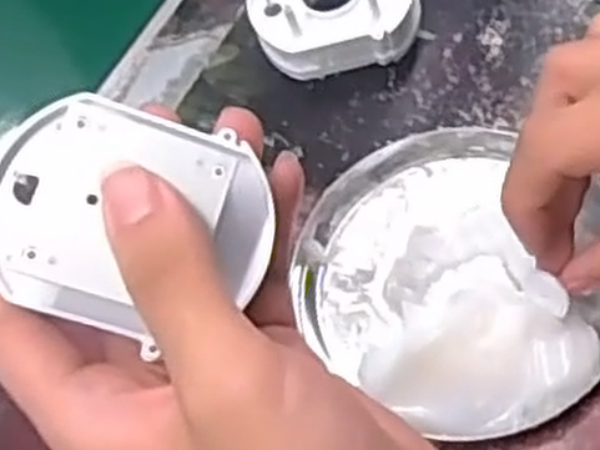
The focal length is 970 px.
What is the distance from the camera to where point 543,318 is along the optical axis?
1.102ft

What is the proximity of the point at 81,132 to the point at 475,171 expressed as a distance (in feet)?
0.61

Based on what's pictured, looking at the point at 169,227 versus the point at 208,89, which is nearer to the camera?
the point at 169,227

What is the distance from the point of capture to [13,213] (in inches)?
10.57

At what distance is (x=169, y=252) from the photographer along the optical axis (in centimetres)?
23.7

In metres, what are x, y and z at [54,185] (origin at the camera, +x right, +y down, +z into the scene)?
(-0.058, -0.009, 0.254)

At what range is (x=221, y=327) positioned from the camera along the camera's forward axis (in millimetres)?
233

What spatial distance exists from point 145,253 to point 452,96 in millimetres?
214

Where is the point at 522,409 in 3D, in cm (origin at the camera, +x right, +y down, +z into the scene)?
(7.6, 6.4, 32.8)

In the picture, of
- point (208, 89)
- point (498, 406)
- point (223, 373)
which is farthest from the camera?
point (208, 89)

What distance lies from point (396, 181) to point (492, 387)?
10.3cm

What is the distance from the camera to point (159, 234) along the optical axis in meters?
0.24

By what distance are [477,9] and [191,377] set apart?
0.878 ft

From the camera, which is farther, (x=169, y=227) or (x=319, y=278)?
(x=319, y=278)

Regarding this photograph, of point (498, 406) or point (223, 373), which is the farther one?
point (498, 406)

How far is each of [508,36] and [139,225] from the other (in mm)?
242

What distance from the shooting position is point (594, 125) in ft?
0.93

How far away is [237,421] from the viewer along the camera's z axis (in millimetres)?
228

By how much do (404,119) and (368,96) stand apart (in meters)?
0.02

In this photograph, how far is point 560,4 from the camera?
0.43m

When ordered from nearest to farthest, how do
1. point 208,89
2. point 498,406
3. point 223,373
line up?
point 223,373 < point 498,406 < point 208,89

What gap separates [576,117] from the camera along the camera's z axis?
0.939 ft

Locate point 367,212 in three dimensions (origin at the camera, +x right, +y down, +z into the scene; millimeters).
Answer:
(27, -5, 396)
